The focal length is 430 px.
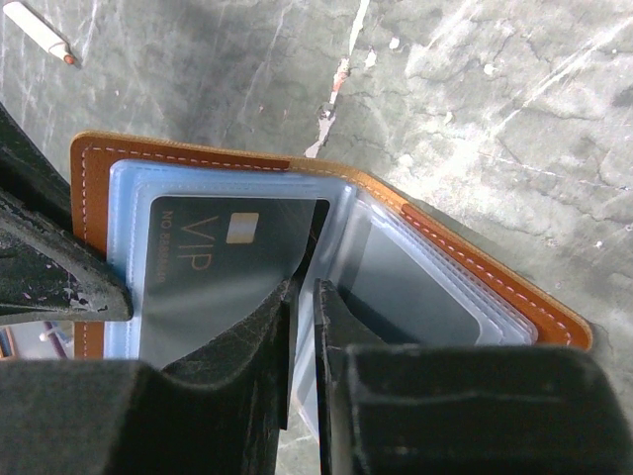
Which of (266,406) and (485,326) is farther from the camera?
(485,326)

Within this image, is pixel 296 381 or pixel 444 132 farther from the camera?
pixel 296 381

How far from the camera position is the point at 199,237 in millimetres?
127

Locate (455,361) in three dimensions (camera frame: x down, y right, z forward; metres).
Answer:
(0.010, 0.011, 0.033)

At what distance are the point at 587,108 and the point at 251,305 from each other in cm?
11.4

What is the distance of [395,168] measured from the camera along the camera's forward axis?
0.421 feet

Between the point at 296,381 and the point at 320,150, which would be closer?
the point at 320,150

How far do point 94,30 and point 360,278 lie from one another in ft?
0.730

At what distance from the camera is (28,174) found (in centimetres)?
12.6

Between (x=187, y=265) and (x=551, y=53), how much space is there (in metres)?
0.111

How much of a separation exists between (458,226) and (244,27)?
0.109 m

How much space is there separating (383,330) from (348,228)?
34 mm

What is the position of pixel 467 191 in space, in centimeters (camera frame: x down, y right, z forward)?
(-1.2, 4.0, 11.4)

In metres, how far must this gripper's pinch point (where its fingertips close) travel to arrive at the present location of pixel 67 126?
0.252

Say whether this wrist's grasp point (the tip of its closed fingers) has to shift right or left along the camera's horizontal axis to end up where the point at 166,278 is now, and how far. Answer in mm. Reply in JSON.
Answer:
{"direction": "left", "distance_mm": 42}

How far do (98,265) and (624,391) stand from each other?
140 mm

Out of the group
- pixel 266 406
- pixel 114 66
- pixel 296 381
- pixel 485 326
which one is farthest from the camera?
pixel 114 66

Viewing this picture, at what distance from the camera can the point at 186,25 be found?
185 millimetres

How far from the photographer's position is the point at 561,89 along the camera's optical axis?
3.73 inches

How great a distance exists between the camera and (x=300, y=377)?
6.84 inches

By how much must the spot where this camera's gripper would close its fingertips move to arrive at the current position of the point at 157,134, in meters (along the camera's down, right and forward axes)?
(-0.071, -0.078, 0.072)

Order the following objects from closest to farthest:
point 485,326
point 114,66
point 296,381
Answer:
point 485,326 < point 296,381 < point 114,66

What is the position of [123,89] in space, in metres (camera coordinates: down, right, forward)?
(-0.082, -0.107, 0.237)

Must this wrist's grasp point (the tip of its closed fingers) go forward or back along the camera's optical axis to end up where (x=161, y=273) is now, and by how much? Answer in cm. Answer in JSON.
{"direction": "back", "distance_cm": 2.1}

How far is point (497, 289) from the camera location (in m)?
0.108

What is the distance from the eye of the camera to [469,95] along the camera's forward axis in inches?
4.29

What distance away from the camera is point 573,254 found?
100mm
